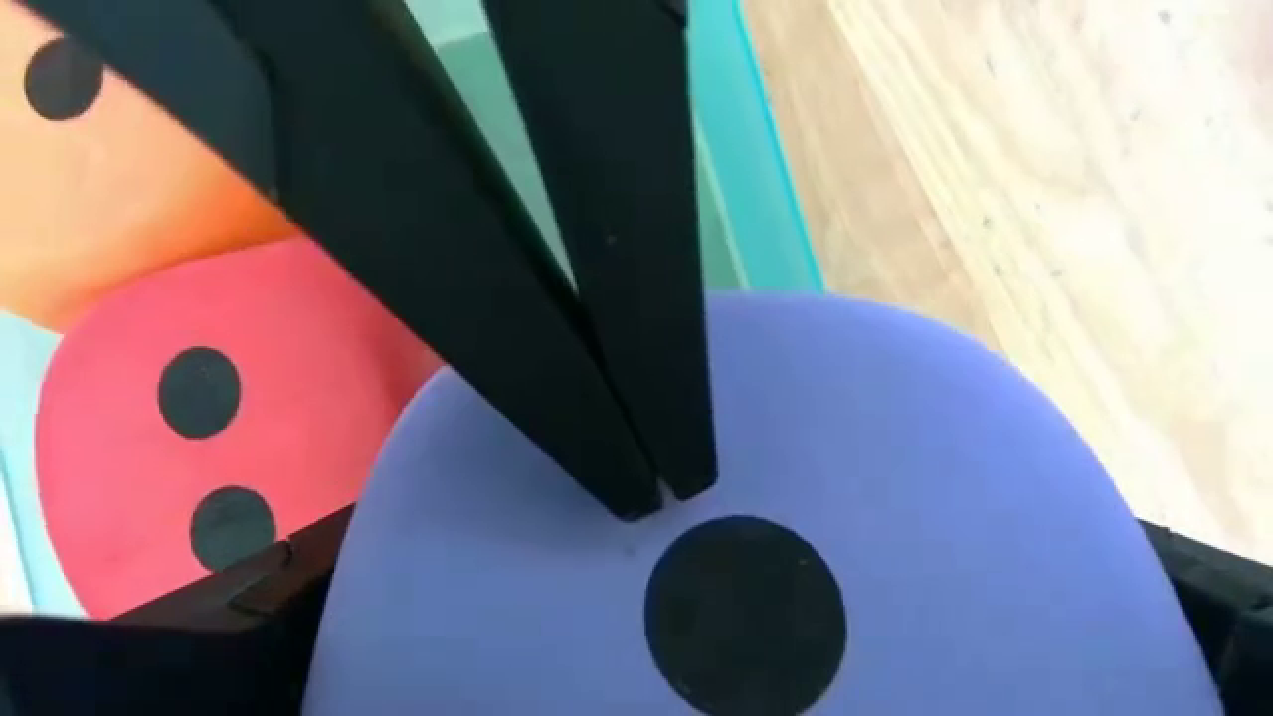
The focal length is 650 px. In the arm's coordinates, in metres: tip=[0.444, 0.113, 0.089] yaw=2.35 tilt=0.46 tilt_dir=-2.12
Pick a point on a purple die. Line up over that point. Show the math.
Purple die: at (794, 458)
Spot straight below the gripper: (701, 477)
Offset right in the picture ≈ 0.011 m
Offset up in the picture ≈ 0.005 m
Picture right, in the arm's axes = (cos(yaw), sin(yaw)) = (cos(2.35), sin(2.35)) = (-0.703, 0.711)
Picture up, in the arm's axes = (-sin(yaw), cos(yaw)) = (-0.711, -0.703)
Move = offset right × picture right + offset up × picture up = 0.011 × (-0.703, 0.711) + 0.005 × (-0.711, -0.703) = (-0.011, 0.004) m
New position = tip + move = (0.444, 0.113) + (-0.011, 0.004) = (0.433, 0.117) m
Distance to move = √((-0.011)² + 0.004²) = 0.012 m
Lined up already (within 0.02 m)? 0.012 < 0.02, so yes
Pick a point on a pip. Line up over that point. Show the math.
Pip: at (746, 607)
Spot straight below the gripper: (701, 477)
Offset right in the picture ≈ 0.006 m
Offset up in the picture ≈ -0.010 m
Picture right, in the arm's axes = (cos(yaw), sin(yaw)) = (cos(2.35), sin(2.35)) = (-0.703, 0.711)
Picture up, in the arm's axes = (-sin(yaw), cos(yaw)) = (-0.711, -0.703)
Move = offset right × picture right + offset up × picture up = 0.006 × (-0.703, 0.711) + (-0.010) × (-0.711, -0.703) = (0.003, 0.011) m
New position = tip + move = (0.444, 0.113) + (0.003, 0.011) = (0.447, 0.124) m
Distance to move = √(0.003² + 0.011²) = 0.011 m
Lined up already (within 0.02 m)? 0.011 < 0.02, so yes
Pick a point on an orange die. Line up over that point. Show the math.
Orange die: at (112, 189)
Spot straight below the gripper: (701, 477)
Offset right in the picture ≈ -0.118 m
Offset up in the picture ≈ 0.057 m
Picture right, in the arm's axes = (cos(yaw), sin(yaw)) = (cos(2.35), sin(2.35)) = (-0.703, 0.711)
Picture up, in the arm's axes = (-sin(yaw), cos(yaw)) = (-0.711, -0.703)
Move = offset right × picture right + offset up × picture up = -0.118 × (-0.703, 0.711) + 0.057 × (-0.711, -0.703) = (0.042, -0.124) m
New position = tip + move = (0.444, 0.113) + (0.042, -0.124) = (0.486, -0.011) m
Distance to move = √(0.042² + (-0.124)²) = 0.131 m
Lined up already (within 0.02 m)? 0.131 ≥ 0.02, so no
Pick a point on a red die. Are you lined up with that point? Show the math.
Red die: at (189, 426)
Spot straight below the gripper: (701, 477)
Offset right in the picture ≈ -0.104 m
Offset up in the picture ≈ 0.009 m
Picture right, in the arm's axes = (cos(yaw), sin(yaw)) = (cos(2.35), sin(2.35)) = (-0.703, 0.711)
Picture up, in the arm's axes = (-sin(yaw), cos(yaw)) = (-0.711, -0.703)
Move = offset right × picture right + offset up × picture up = -0.104 × (-0.703, 0.711) + 0.009 × (-0.711, -0.703) = (0.067, -0.080) m
New position = tip + move = (0.444, 0.113) + (0.067, -0.080) = (0.511, 0.033) m
Distance to move = √(0.067² + (-0.080)²) = 0.104 m
Lined up (within 0.02 m)? 0.104 ≥ 0.02, so no
